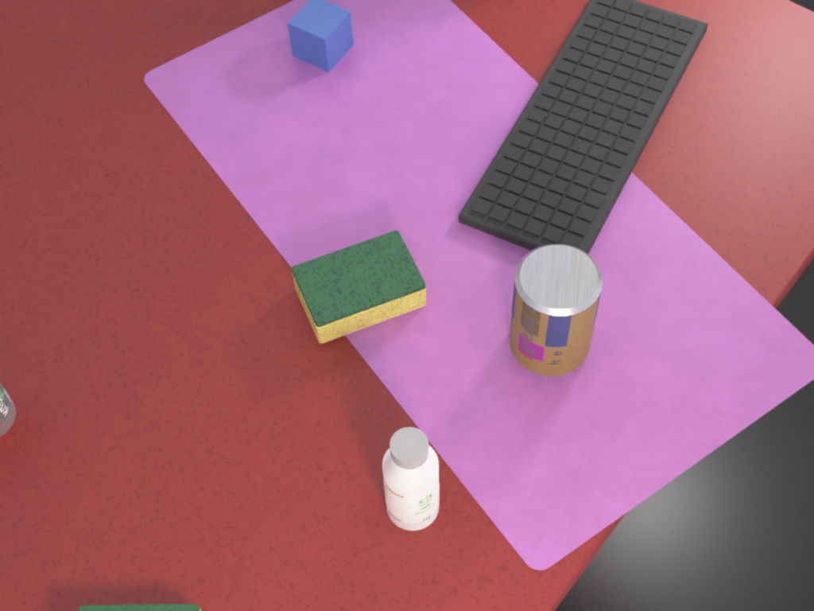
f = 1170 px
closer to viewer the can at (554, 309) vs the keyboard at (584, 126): The can
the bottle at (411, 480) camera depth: 910 mm
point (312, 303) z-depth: 1068 mm
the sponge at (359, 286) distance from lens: 1077 mm
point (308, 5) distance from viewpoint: 1262 mm
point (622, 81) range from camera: 1232 mm
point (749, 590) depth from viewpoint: 1761 mm
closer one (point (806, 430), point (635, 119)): Point (635, 119)
